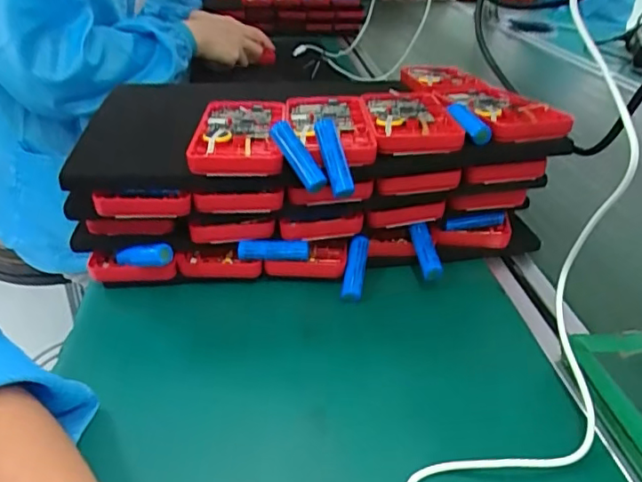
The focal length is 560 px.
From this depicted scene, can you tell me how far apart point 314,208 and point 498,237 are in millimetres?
162

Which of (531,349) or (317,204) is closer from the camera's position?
(531,349)

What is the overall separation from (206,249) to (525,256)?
260 millimetres

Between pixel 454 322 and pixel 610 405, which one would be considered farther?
pixel 454 322

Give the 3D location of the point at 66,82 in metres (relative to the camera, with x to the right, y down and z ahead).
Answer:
(-0.304, -0.189, 0.665)

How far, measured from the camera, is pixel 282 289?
0.418 metres

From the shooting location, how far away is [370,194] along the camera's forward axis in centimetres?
39.8

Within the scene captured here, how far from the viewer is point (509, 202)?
43.8 centimetres

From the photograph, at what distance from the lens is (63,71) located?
0.662 meters

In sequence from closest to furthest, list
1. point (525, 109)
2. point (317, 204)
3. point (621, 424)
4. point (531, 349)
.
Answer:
1. point (621, 424)
2. point (531, 349)
3. point (317, 204)
4. point (525, 109)

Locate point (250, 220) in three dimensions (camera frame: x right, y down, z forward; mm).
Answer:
(-51, -15, 399)

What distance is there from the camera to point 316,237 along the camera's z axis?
1.346 feet

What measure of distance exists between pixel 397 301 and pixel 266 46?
2.090 feet

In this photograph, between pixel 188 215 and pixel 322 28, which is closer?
pixel 188 215

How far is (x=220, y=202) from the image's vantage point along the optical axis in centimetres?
37.9

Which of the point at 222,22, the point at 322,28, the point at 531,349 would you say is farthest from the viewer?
the point at 322,28

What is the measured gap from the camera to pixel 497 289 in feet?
1.360

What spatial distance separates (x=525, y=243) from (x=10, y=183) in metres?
0.711

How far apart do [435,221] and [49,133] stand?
0.605m

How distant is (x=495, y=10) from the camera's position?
1406 mm

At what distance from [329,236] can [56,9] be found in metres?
0.476

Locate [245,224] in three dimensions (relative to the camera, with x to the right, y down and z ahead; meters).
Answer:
(-0.054, -0.012, 0.401)

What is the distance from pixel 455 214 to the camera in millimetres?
436
